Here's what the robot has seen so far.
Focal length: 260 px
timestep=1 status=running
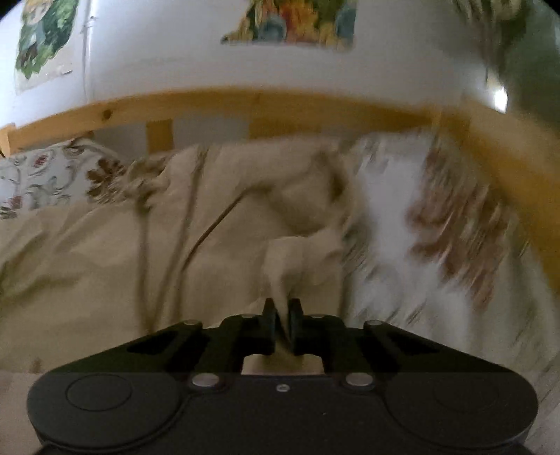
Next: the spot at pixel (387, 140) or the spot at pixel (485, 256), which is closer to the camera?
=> The spot at pixel (485, 256)
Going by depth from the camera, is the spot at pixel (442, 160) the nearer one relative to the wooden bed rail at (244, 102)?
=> Yes
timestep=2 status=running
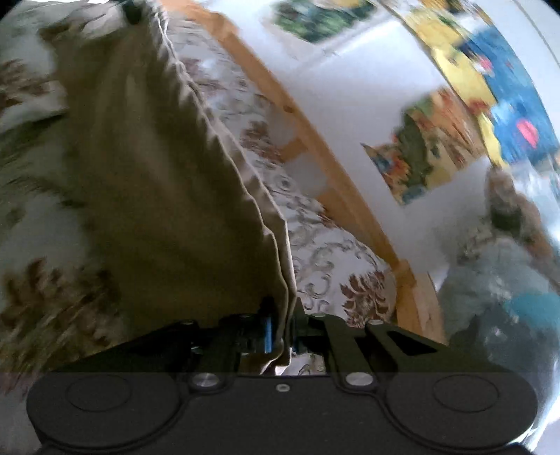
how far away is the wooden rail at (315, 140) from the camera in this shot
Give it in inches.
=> Approx. 29.0 in
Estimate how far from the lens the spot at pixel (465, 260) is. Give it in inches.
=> Approx. 20.3 in
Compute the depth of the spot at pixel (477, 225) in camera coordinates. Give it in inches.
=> Approx. 22.4 in
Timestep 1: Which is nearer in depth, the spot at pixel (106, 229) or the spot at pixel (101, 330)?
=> The spot at pixel (101, 330)
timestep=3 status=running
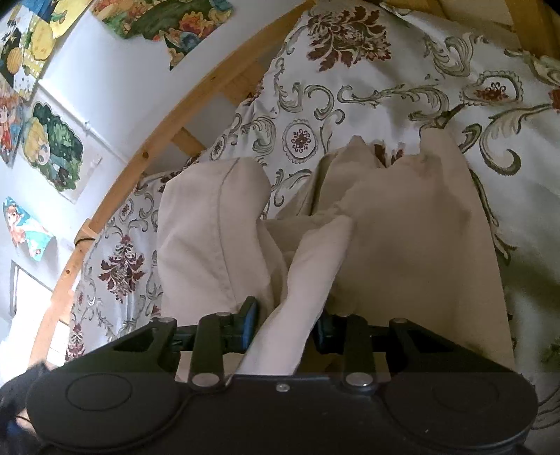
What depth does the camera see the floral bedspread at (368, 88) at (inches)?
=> Approx. 11.5 in
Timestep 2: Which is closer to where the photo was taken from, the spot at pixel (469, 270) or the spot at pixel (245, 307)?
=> The spot at pixel (245, 307)
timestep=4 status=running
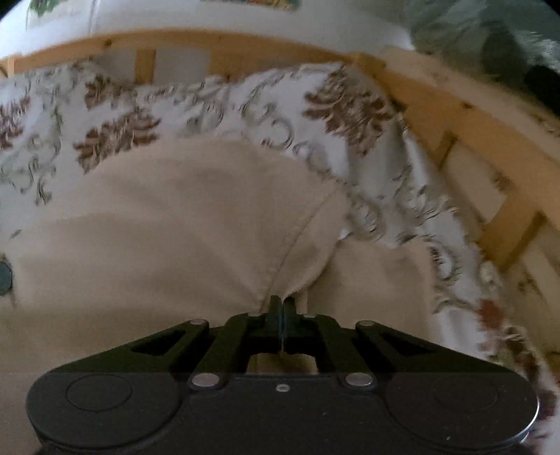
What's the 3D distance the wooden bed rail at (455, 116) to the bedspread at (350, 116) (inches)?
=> Approx. 6.5 in
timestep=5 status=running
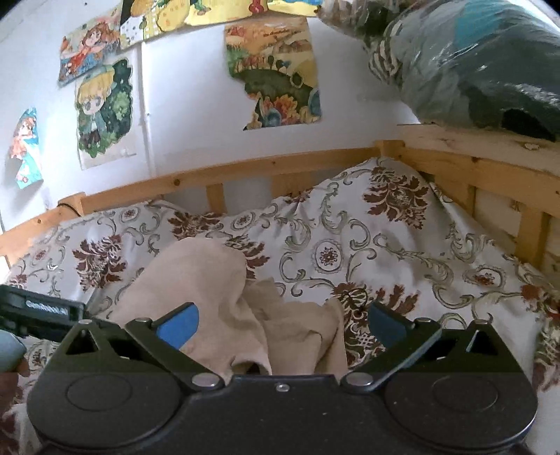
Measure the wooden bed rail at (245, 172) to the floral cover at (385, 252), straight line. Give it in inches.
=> Approx. 17.8 in
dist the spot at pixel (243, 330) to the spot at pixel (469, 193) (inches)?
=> Approx. 18.8 in
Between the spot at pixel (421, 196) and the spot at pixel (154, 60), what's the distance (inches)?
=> Approx. 34.0 in
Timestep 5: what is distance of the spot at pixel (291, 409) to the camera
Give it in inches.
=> Approx. 1.8 in
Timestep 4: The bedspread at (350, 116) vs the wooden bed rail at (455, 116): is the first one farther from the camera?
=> Yes
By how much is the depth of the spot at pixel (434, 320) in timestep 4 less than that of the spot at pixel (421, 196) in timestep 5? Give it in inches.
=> 14.4 in
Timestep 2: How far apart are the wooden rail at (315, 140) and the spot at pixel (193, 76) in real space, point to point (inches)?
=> Approx. 15.7 in
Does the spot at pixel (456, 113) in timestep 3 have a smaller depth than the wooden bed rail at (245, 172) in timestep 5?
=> Yes
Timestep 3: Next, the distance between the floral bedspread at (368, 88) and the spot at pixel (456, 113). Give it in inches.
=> Approx. 6.1 in
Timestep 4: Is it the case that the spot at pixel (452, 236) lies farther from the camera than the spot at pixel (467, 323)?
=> Yes
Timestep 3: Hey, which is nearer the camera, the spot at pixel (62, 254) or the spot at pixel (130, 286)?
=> The spot at pixel (130, 286)
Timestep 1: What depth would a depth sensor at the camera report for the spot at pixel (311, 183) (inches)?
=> Approx. 10.3 in
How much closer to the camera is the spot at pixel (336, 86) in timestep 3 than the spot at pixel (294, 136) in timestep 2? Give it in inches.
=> 16.8 in
